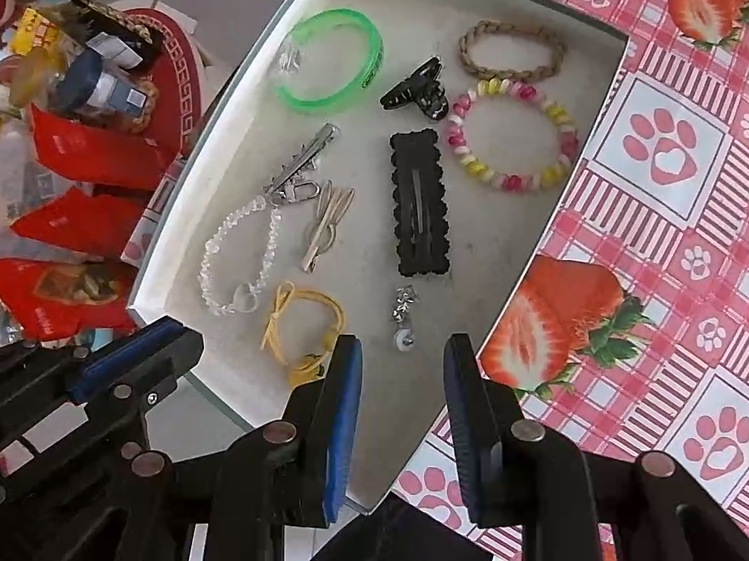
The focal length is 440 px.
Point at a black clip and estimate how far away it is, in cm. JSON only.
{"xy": [420, 86], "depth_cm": 23.7}
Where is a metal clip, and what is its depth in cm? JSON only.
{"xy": [290, 188], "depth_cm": 26.1}
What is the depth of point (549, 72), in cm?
22.7
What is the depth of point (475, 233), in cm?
23.2
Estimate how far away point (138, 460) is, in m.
0.068
